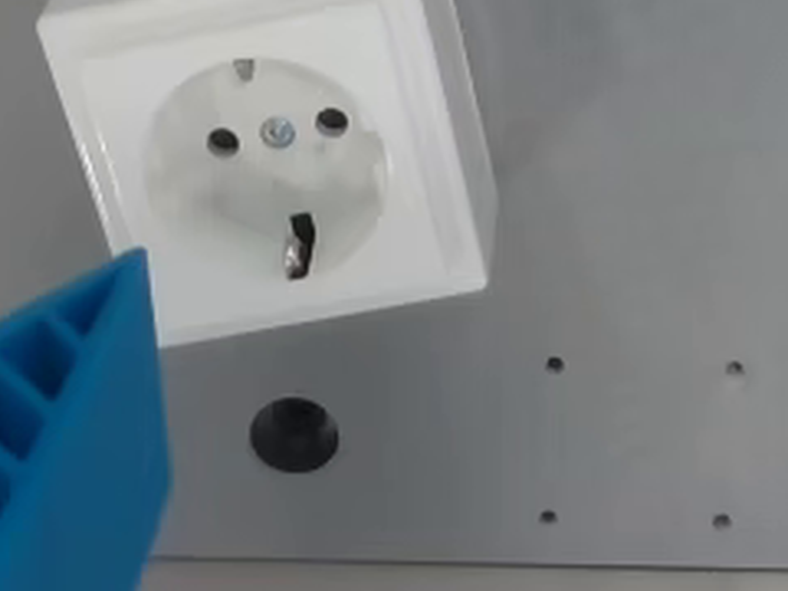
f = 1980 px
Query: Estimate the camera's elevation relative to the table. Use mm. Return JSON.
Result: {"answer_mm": 347}
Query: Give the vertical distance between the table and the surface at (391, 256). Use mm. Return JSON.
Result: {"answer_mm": 49}
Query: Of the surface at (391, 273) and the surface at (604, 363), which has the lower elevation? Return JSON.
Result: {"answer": "surface at (604, 363)"}
